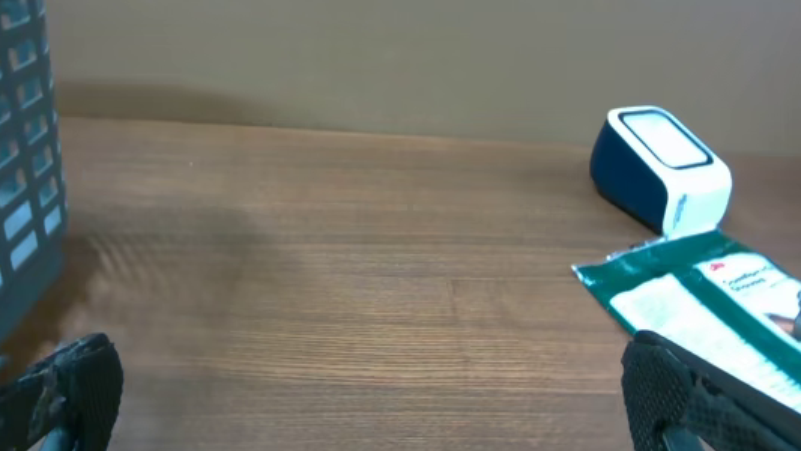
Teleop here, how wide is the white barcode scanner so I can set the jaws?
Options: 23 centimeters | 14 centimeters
14 centimeters
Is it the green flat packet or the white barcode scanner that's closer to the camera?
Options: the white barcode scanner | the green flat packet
the green flat packet
